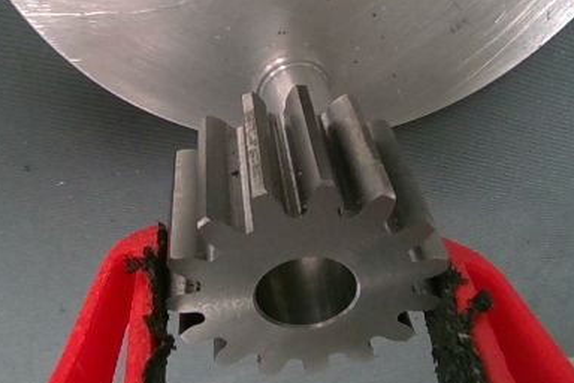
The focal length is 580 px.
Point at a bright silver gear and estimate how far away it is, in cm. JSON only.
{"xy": [308, 249], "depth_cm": 8.0}
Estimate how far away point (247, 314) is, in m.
0.09
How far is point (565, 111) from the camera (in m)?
0.15
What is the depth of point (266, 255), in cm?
8.1
